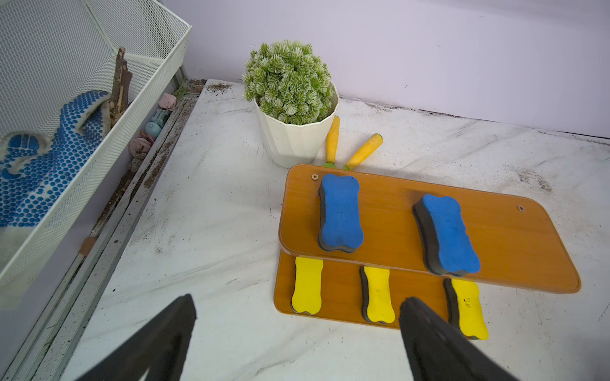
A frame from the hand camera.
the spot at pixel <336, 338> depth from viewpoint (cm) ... 28.8
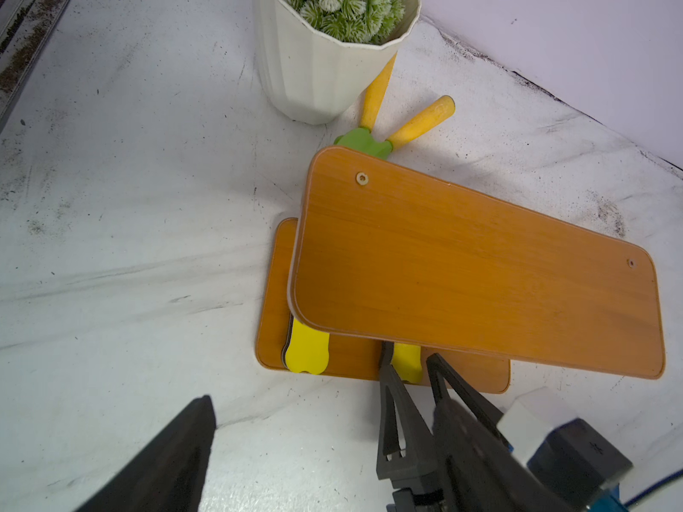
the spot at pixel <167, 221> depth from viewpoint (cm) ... 25.4
